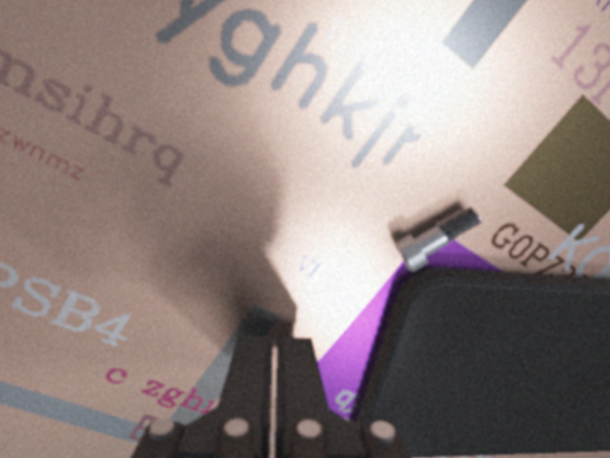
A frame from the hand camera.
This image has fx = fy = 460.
Check which of the phone @ [512, 364] and the bolt @ [435, 238] is farther from the camera.
Answer: The phone
Give me the difference in range between the spot at pixel [553, 325] and the spot at pixel [330, 154], the first being farther.
Answer: 3.3 cm
What depth does the camera see the spot at pixel [395, 423] at?
Answer: 15.8 cm
How far is the spot at pixel [539, 364] to the bolt @ [435, 238]?
Answer: 6.8 cm
Work out how far the spot at pixel [137, 394] is from the phone @ [512, 364].
Answer: 12.1 cm
Tell me how far into the scene the spot at pixel [495, 363] sits, measured from the camera.
Answer: 15.4 cm
Determine whether the spot at pixel [137, 394] is located at a distance greater than 10 cm from the camera. (Y/N)
Answer: Y
Roughly how far is the spot at pixel [553, 325] from the spot at pixel [495, 363] in the actual scene?
Answer: 2.1 cm
